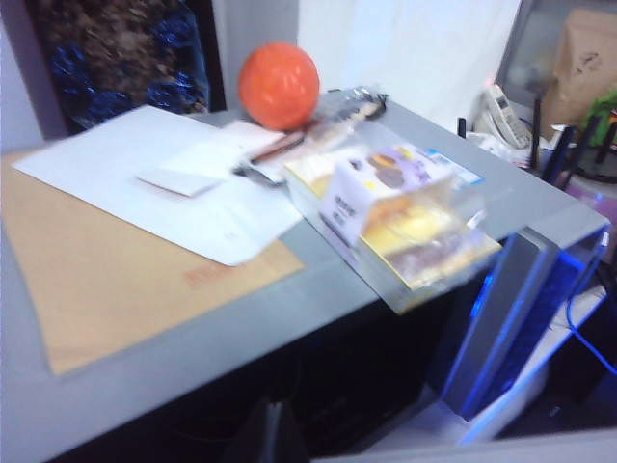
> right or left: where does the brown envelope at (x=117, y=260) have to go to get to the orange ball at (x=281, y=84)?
right
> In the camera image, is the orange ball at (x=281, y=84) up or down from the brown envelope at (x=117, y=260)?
up
